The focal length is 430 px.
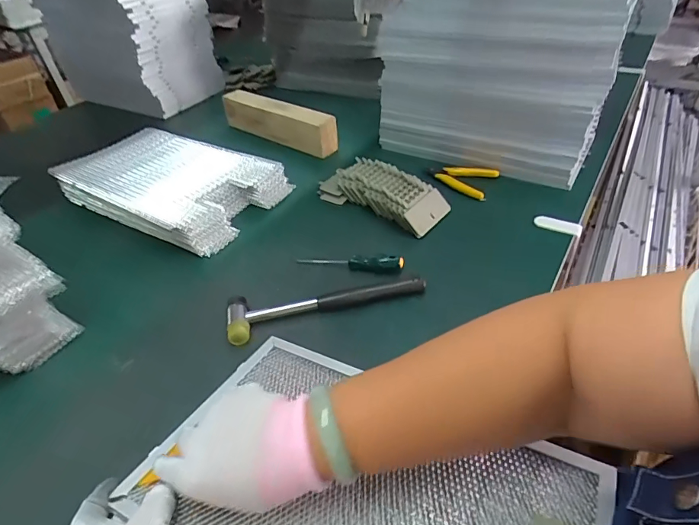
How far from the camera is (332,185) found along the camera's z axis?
69.4cm

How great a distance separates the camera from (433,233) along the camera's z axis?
0.619 meters

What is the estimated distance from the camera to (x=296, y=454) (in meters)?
0.305

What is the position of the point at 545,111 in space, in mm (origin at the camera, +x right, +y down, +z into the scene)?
(290, -224, 642)

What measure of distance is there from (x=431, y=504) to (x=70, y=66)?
1292 mm

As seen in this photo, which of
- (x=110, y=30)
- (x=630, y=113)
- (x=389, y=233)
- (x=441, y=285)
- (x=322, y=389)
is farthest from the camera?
(x=630, y=113)

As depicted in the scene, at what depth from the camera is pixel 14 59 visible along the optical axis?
75.54 inches

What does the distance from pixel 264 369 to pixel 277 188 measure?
1.139ft

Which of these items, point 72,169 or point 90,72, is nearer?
point 72,169

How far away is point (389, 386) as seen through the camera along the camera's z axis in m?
0.308

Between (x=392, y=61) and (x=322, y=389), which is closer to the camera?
(x=322, y=389)

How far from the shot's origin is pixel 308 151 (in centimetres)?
83.7

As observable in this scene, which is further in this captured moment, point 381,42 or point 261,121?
point 261,121

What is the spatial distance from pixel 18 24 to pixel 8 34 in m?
0.073

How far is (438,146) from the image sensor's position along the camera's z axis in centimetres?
74.8

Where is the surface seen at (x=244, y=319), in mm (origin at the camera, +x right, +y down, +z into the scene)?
(-120, 65, 496)

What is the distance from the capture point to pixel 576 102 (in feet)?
1.998

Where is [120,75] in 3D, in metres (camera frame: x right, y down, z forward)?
(-0.538, -0.437, 1.017)

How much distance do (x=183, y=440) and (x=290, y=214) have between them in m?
0.391

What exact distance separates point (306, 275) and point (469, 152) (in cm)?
35.5

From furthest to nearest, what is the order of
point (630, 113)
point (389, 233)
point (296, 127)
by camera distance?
1. point (630, 113)
2. point (296, 127)
3. point (389, 233)

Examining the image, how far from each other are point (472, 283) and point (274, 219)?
0.314 metres

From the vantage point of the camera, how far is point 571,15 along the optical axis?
0.592 m
